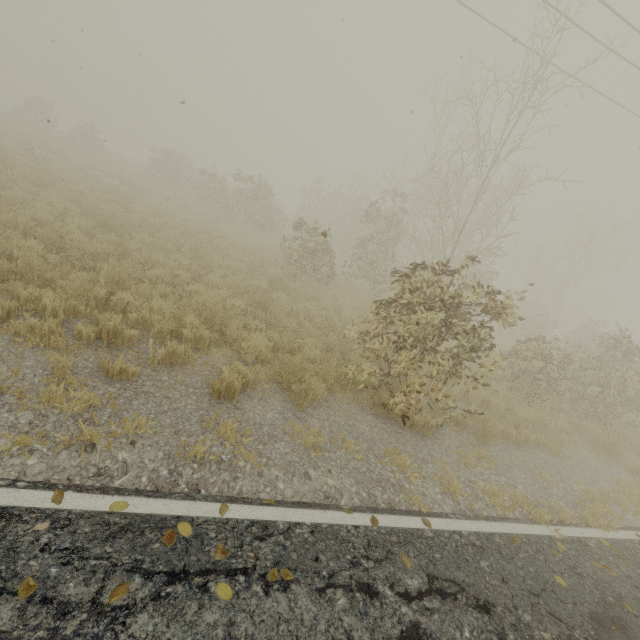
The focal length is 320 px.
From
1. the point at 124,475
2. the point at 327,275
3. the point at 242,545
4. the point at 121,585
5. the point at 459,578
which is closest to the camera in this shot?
the point at 121,585

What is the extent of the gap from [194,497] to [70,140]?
32.6 metres

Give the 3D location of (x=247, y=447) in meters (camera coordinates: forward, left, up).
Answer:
(4.24, 0.96, -1.69)

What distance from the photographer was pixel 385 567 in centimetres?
324

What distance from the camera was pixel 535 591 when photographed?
3.66 m

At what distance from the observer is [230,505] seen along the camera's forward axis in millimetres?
3242

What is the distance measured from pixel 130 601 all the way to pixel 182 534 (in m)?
0.56

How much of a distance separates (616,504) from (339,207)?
28.9m

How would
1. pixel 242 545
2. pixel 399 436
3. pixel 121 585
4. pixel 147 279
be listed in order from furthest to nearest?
pixel 147 279 → pixel 399 436 → pixel 242 545 → pixel 121 585

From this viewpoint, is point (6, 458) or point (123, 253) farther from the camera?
point (123, 253)

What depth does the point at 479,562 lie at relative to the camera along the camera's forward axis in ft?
12.3

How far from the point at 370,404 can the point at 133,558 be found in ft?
15.7

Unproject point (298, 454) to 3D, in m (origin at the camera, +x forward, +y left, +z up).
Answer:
(4.48, 0.30, -1.88)

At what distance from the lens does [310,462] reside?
4434 mm

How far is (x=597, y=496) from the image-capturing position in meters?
6.53

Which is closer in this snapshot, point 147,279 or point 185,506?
point 185,506

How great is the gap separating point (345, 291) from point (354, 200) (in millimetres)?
15601

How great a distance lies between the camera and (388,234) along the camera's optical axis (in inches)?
536

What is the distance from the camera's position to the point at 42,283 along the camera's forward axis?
20.0ft
